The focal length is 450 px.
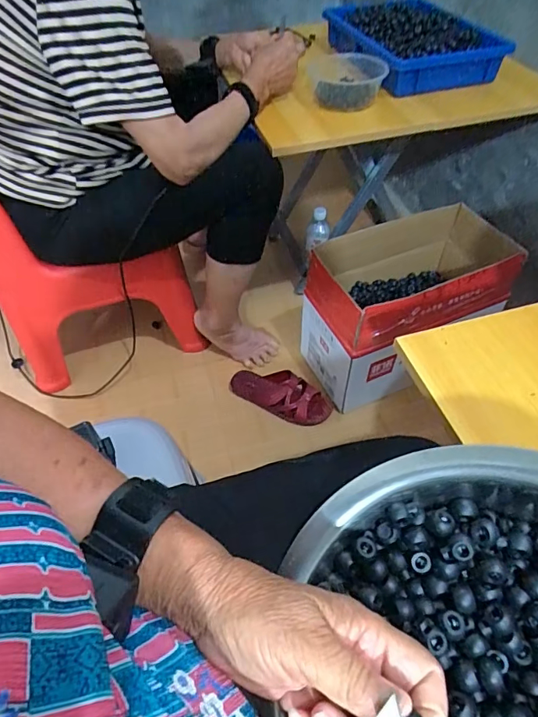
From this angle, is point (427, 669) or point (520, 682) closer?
point (427, 669)

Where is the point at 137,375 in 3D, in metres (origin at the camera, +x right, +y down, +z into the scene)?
(-0.310, 0.040, 1.070)

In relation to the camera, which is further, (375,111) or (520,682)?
(375,111)

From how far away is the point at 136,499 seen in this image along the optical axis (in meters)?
0.264

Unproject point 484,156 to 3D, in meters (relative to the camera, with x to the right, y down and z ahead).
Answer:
(0.551, -0.517, 1.158)

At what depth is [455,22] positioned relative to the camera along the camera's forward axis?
0.933 meters

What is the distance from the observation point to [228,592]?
0.241 metres

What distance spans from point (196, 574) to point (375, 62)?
1.027 meters

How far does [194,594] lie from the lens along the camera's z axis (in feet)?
0.805

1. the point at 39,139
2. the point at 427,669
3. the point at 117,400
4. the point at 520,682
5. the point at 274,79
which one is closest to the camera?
the point at 427,669

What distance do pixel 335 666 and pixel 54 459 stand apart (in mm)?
191

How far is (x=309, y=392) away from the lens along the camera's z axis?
1005 millimetres

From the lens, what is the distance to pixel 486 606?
0.298 meters

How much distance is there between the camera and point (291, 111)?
0.885 m

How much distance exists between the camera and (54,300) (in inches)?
35.91

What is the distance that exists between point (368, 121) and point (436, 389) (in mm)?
664

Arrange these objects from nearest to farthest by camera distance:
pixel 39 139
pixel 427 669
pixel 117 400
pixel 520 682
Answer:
pixel 427 669
pixel 520 682
pixel 39 139
pixel 117 400

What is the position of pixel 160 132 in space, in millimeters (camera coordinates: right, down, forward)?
(-168, -351, 702)

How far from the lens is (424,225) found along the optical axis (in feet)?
3.325

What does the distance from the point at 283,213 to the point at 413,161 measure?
0.422 metres

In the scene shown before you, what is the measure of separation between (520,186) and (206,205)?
75.1 cm

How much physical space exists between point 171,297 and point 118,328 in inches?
8.31
